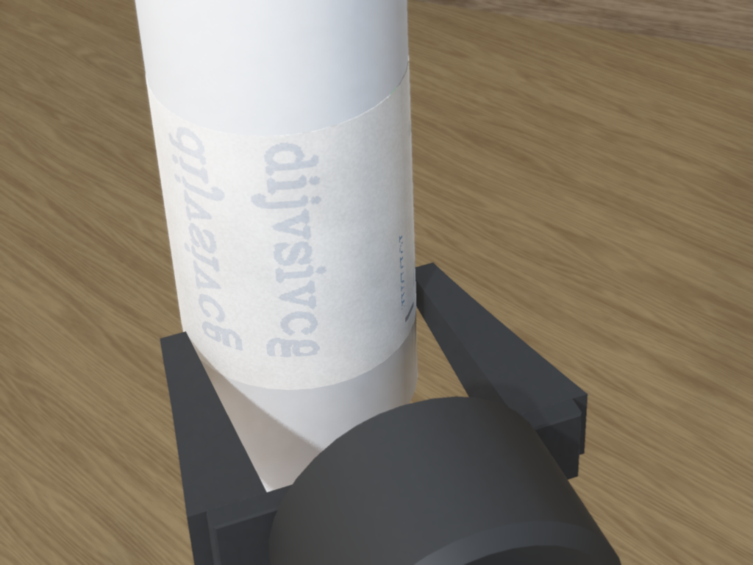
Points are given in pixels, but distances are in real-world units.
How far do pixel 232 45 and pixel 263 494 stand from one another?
0.098 metres

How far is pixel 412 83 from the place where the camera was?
280.7 cm

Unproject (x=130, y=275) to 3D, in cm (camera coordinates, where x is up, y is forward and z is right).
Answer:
(1.0, 248.6, -35.2)

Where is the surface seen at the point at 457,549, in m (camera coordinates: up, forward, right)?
(-0.052, 0.339, 0.016)

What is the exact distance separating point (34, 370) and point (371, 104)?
2013 mm

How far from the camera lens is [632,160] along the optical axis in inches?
97.81

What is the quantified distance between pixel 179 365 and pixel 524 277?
6.189ft

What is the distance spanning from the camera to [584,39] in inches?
110.96

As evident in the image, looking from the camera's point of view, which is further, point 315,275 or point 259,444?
point 259,444

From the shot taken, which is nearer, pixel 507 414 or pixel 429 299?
pixel 507 414

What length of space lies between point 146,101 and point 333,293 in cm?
258.0

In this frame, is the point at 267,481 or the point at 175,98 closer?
the point at 175,98

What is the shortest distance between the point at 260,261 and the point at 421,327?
1.851m

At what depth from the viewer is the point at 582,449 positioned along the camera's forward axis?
1.359 feet

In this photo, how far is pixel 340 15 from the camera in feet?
1.180

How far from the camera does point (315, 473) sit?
1.200ft

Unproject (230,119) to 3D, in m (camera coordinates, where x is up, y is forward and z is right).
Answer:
(0.035, 0.372, -0.031)

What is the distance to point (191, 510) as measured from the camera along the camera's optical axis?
0.380 meters

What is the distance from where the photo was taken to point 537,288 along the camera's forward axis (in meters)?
2.268

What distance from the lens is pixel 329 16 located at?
0.358m

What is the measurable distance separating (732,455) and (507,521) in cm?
163.6
